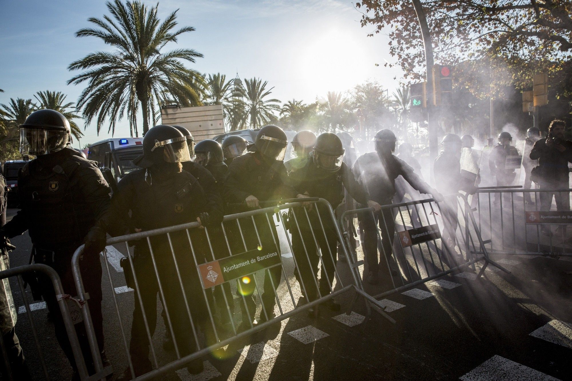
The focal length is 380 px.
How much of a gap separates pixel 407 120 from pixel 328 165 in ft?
216

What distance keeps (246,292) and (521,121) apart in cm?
3685

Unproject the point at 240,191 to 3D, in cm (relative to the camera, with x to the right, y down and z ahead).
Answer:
(-46, 1, 381)

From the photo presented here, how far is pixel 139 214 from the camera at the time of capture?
10.2ft

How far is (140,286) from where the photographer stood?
9.85 ft

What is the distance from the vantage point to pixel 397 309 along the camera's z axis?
13.1 ft

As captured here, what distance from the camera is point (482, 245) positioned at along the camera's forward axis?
4723 millimetres

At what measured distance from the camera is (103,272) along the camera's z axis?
6.35 meters

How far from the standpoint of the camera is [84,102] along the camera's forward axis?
738 inches

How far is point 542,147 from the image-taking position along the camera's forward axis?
279 inches

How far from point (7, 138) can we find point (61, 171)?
48.4 m

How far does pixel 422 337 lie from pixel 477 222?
19.2 feet

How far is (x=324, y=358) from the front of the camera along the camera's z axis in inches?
122

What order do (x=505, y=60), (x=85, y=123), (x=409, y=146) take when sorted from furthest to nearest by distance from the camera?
(x=85, y=123) > (x=505, y=60) > (x=409, y=146)

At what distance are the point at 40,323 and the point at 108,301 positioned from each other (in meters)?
0.87

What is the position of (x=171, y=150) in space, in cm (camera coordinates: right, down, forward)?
(-96, -33, 314)

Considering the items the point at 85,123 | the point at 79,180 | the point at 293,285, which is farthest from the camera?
the point at 85,123

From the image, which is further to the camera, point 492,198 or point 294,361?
point 492,198

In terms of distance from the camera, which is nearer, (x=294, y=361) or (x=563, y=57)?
(x=294, y=361)

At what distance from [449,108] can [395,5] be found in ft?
11.8

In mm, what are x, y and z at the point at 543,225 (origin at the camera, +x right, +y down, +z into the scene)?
(4121, 555, 6016)

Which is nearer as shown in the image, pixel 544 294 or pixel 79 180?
pixel 79 180

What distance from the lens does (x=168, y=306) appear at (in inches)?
122
